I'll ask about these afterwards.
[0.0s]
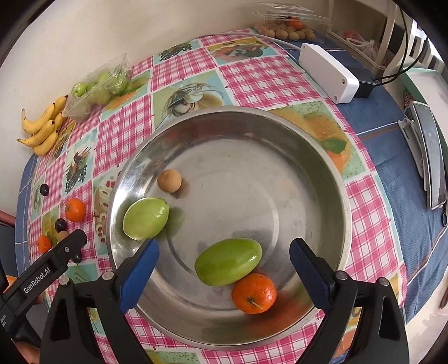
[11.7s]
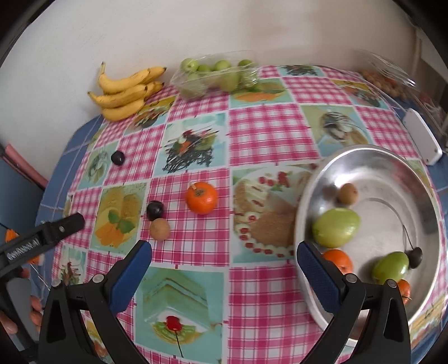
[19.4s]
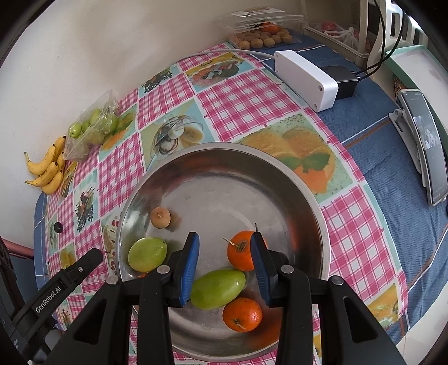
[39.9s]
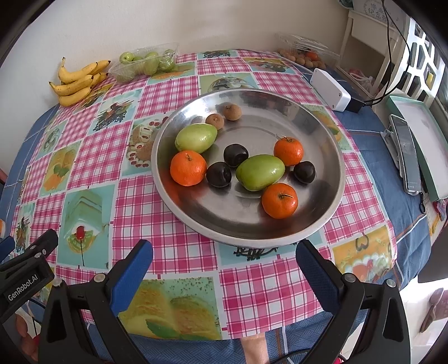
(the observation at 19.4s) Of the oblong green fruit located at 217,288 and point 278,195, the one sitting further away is point 278,195.
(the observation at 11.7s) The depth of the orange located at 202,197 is seven inches.
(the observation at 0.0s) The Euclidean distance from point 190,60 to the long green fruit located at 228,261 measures fourteen inches.
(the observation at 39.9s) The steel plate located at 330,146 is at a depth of seven inches.
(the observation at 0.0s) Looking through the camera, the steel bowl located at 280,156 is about seven inches away.
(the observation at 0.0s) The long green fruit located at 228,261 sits five inches from the camera.
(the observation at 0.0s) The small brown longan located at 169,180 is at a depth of seven inches.
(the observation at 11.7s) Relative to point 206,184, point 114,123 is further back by eight inches.
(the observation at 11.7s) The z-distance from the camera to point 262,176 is eight inches.
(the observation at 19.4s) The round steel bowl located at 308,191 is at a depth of five inches.
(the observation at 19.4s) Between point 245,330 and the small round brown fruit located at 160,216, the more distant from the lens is the small round brown fruit located at 160,216.
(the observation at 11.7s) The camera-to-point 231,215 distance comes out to eight inches.
